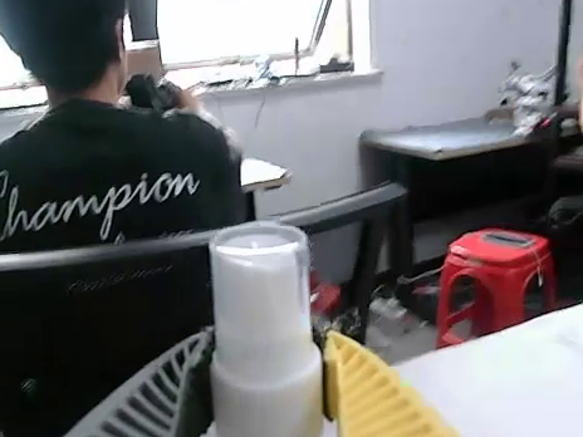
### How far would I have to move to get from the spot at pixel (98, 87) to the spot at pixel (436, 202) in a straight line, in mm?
1658

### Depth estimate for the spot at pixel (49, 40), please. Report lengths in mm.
762

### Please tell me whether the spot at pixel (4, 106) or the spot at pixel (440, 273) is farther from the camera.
spot at pixel (440, 273)

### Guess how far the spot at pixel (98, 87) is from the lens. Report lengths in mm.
823

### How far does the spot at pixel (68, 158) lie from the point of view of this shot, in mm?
769

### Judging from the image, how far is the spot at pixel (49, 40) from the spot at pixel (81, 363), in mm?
436

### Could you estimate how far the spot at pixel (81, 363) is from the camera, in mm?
599

